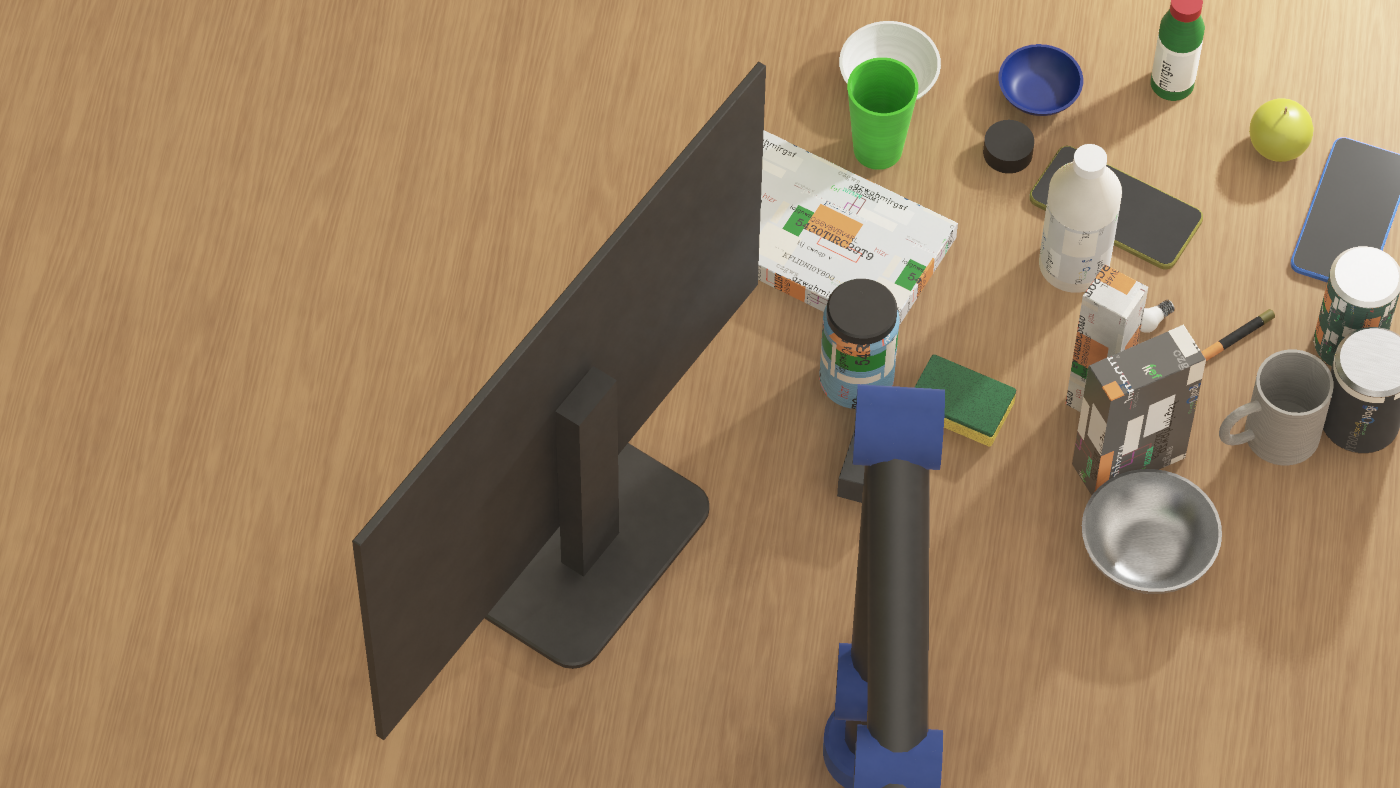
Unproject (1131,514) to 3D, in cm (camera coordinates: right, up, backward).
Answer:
(39.3, -11.0, -394.1)

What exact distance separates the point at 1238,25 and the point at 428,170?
804 millimetres

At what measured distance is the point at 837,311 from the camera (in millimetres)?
3904

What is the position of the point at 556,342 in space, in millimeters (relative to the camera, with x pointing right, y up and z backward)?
(-119, 43, -3589)

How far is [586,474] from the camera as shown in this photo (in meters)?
3.75

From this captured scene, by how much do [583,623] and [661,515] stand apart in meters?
0.13

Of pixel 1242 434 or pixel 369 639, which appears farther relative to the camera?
pixel 1242 434

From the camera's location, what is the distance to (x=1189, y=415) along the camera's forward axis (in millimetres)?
3905

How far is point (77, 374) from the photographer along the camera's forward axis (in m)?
4.01

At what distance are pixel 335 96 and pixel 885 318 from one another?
62.6 cm

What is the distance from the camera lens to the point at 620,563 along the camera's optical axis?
12.812 ft

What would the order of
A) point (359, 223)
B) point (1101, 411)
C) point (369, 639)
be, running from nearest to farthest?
point (369, 639)
point (1101, 411)
point (359, 223)

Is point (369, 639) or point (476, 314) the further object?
point (476, 314)

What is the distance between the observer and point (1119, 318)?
383.6 cm

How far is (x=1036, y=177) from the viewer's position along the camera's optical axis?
162.74 inches

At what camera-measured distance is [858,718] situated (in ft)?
12.12

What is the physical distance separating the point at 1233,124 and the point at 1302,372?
321mm
